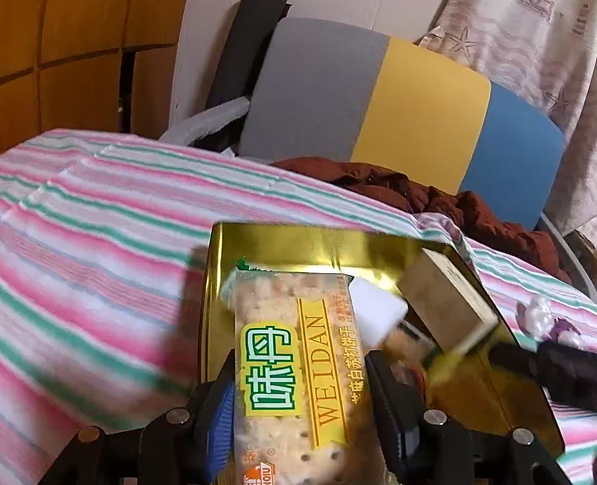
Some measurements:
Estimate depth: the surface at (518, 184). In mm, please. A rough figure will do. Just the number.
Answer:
888
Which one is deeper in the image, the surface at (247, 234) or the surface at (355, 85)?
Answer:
surface at (355, 85)
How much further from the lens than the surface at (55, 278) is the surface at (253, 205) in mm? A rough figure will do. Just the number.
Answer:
173
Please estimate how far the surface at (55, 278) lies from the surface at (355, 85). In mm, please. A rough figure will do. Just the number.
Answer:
941
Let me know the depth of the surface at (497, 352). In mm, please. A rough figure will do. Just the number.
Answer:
144
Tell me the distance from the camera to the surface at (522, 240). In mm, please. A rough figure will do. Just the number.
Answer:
565
